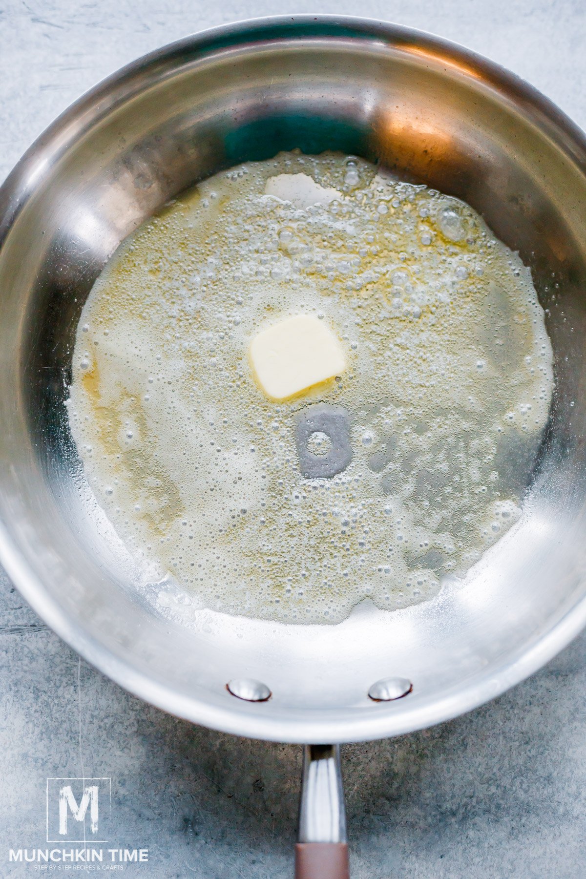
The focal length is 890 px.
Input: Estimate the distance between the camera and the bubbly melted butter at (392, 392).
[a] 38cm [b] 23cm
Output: [a]
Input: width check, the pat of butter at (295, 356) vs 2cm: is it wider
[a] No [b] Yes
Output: [b]
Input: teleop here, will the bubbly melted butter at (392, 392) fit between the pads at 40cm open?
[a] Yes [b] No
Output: [a]
